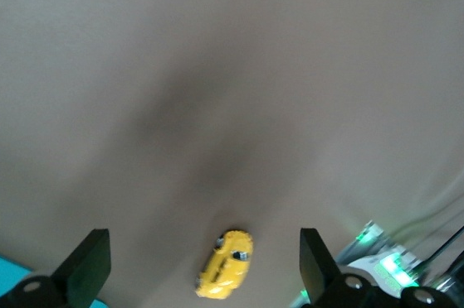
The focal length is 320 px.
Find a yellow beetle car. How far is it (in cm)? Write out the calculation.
Position in the image: (225, 266)
Opposite edges: (210, 257), (245, 275)
Apparent span = √((245 − 210)² + (275 − 257)²) = 39 px
Real span ≈ 5.2 cm
Distance = focal length × real span / apparent span = 320 × 5.2 / 39 = 42.7 cm
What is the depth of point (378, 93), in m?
0.45
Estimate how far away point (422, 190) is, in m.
0.54
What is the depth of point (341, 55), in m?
0.41
